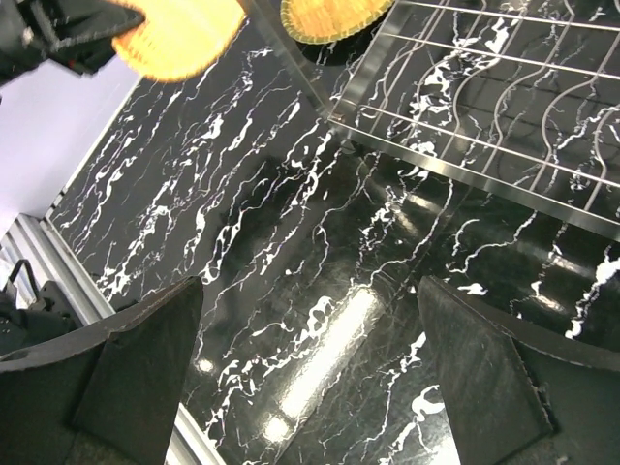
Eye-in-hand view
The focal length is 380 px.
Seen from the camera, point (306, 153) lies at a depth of 0.46 m.
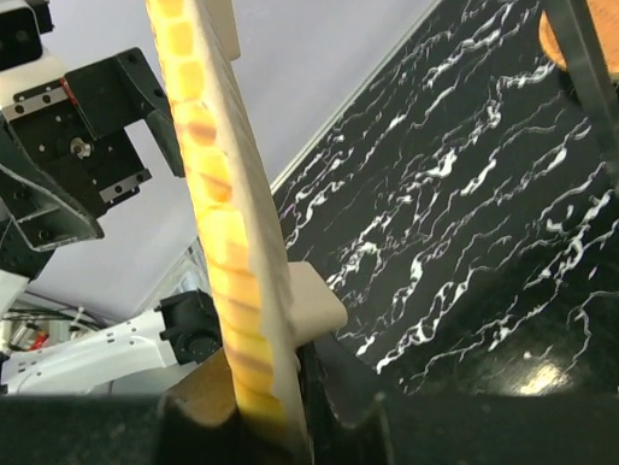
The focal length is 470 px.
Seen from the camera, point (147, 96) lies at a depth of 0.34 m.
